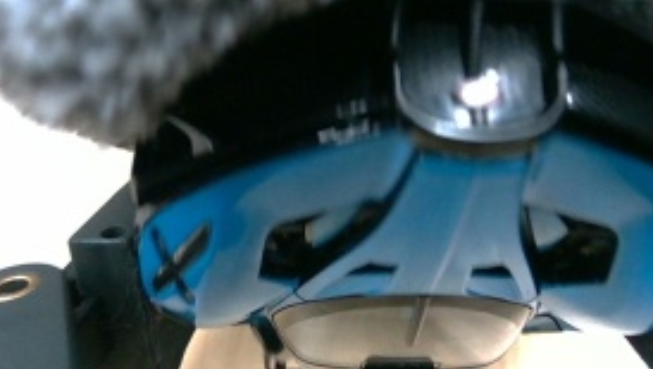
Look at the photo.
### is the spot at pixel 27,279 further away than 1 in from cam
yes

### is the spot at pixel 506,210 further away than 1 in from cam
yes

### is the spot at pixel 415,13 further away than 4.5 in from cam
no

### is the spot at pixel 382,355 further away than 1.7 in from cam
yes

